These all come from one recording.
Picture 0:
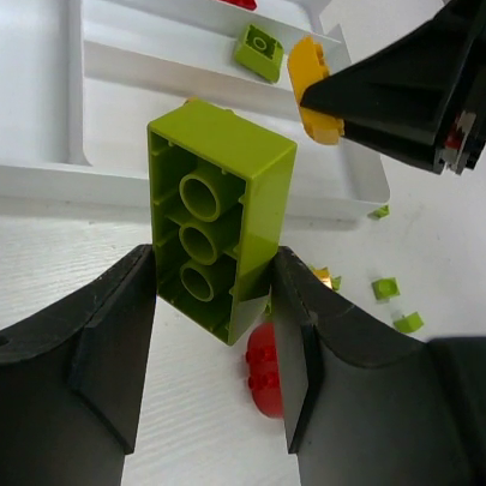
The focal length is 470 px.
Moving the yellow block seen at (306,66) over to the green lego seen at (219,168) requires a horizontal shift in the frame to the left.
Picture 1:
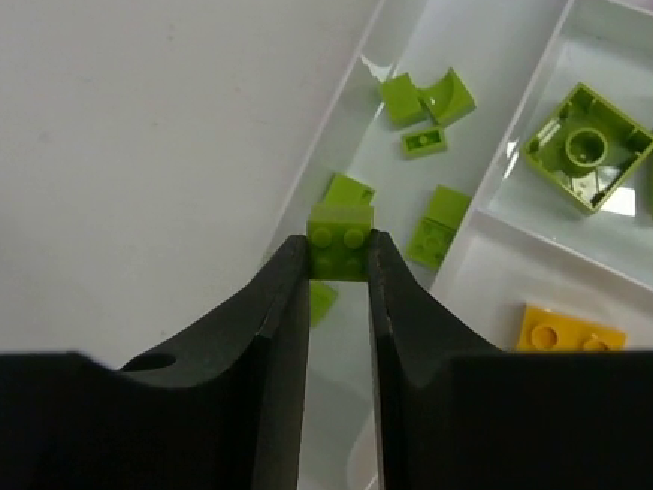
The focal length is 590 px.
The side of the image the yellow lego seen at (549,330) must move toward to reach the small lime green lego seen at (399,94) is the left.
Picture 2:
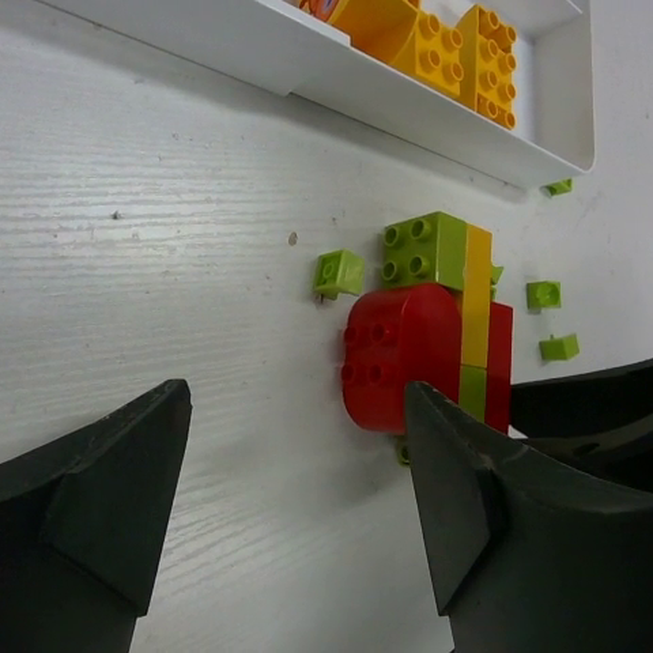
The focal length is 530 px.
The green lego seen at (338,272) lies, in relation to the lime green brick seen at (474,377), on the left side of it in the image.
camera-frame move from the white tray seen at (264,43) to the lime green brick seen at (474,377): 0.086 m right, 0.118 m down and 0.053 m forward
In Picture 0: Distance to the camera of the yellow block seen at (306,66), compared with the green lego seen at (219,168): farther.
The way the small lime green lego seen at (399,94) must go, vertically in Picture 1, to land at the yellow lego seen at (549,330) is down.
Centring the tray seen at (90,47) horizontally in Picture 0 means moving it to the right.
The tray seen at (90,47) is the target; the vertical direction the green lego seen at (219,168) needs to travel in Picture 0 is up.
